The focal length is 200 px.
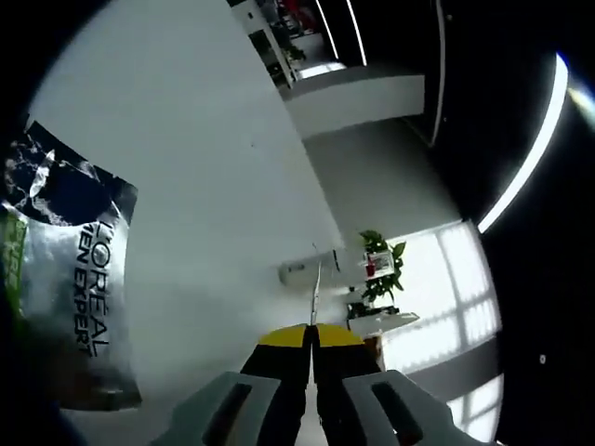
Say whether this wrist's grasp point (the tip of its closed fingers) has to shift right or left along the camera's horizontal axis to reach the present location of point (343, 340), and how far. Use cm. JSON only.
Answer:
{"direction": "right", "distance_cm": 2.1}

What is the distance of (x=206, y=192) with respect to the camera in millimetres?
217

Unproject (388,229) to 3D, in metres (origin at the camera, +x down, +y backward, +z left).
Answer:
(-0.068, -2.425, -1.062)

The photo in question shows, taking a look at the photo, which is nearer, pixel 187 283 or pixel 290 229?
pixel 187 283

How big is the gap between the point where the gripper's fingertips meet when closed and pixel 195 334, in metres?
0.11

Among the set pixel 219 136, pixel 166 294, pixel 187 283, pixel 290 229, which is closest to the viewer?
pixel 166 294

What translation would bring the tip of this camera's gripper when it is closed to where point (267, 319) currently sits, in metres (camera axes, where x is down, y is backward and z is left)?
(0.080, -0.155, 0.058)

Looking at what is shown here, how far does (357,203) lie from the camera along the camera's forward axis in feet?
8.75

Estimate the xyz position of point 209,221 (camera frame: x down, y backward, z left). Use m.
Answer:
(-0.015, -0.213, 0.115)

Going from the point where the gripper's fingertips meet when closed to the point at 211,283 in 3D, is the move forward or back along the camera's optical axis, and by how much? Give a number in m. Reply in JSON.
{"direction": "forward", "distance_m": 0.066}

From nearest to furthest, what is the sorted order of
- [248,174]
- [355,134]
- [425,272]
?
[248,174]
[425,272]
[355,134]

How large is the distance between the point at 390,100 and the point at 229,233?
2933mm

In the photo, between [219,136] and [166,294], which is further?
[219,136]

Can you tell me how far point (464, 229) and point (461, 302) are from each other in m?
0.99

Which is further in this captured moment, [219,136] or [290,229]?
[290,229]

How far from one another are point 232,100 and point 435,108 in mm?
2921

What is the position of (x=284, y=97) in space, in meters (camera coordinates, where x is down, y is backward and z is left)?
(-1.813, -2.137, 0.288)

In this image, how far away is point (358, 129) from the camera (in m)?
3.22

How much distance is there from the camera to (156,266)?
128 millimetres

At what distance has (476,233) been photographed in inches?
77.66

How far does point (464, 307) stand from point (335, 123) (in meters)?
3.04

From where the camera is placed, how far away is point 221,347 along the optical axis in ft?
0.56

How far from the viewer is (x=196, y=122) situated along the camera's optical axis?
209 mm

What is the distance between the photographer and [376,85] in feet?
6.28

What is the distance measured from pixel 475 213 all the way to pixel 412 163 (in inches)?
50.10

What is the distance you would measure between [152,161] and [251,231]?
0.635 feet

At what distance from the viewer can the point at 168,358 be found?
0.11 meters
